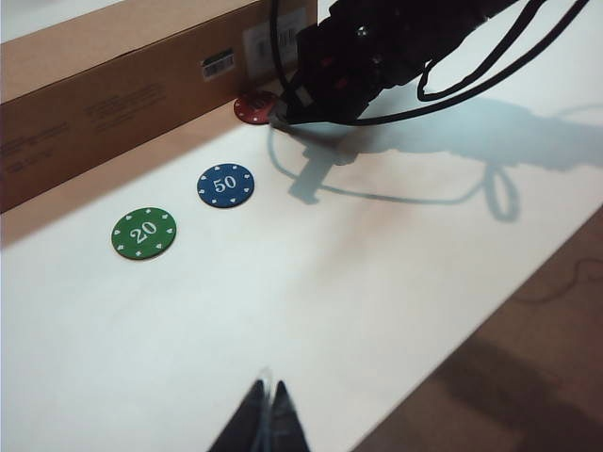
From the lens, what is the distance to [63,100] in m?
0.259

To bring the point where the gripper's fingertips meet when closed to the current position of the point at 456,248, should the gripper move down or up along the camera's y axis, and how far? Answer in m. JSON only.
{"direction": "up", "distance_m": 0.025}

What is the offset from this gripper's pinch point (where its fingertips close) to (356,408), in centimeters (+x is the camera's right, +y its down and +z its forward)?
(3.2, 4.9, 11.2)

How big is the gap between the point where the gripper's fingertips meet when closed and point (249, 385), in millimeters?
127

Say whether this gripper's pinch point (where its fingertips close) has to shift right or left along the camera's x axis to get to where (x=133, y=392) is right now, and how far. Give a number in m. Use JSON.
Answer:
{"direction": "left", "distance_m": 0.077}

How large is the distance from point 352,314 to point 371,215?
71mm

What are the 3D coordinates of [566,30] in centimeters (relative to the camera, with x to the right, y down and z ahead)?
(24.5, -18.8, 40.8)

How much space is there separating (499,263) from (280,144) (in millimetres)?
169

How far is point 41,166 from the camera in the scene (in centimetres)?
27.4

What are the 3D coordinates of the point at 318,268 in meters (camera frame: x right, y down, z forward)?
(0.006, 0.025, 0.253)

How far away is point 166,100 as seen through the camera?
30.5 centimetres

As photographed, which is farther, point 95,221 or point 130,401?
point 95,221

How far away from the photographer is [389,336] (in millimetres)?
228

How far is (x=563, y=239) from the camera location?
10.42 inches

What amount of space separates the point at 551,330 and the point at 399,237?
3.043ft

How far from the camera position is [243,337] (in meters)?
0.227

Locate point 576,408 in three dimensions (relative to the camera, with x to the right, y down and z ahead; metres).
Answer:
(0.560, 0.380, 0.899)

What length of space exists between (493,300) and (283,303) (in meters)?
0.118

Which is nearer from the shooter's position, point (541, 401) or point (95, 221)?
point (95, 221)

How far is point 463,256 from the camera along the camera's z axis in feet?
0.845

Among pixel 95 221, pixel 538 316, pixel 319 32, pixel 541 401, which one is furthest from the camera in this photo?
pixel 538 316

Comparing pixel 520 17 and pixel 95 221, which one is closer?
pixel 520 17

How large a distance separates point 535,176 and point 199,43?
24.9 centimetres

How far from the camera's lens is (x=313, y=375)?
0.708ft

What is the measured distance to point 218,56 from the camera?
31.1cm

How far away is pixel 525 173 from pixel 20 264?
1.078 feet

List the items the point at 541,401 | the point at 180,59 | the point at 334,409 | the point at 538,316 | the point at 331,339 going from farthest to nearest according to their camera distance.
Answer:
the point at 538,316, the point at 541,401, the point at 180,59, the point at 331,339, the point at 334,409
